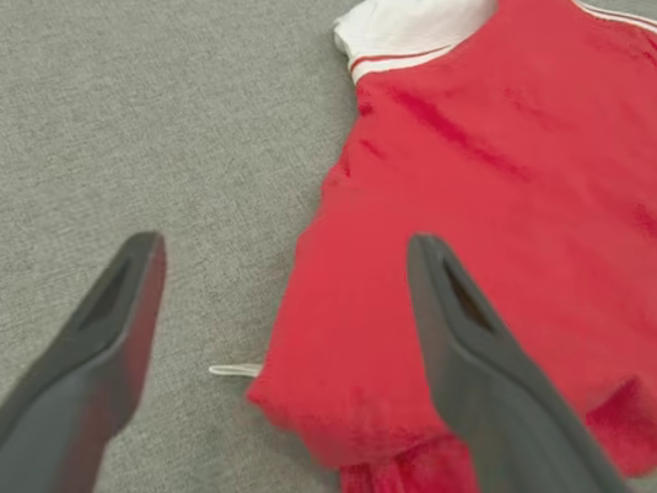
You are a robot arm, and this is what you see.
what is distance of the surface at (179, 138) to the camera 274 millimeters
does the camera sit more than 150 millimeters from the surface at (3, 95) yes
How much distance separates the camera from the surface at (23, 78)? 273 millimeters
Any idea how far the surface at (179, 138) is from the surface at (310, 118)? 66 millimeters
